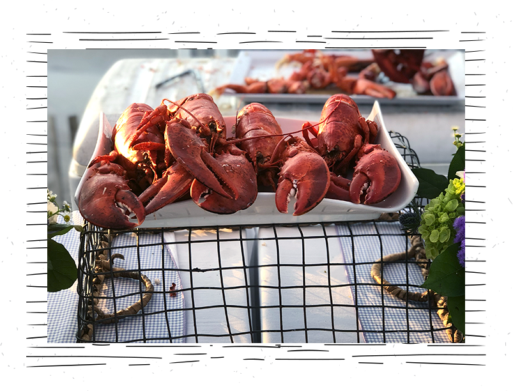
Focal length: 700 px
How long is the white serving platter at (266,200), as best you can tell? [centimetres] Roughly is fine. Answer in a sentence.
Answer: End to end, the white serving platter at (266,200) spans about 50 cm.
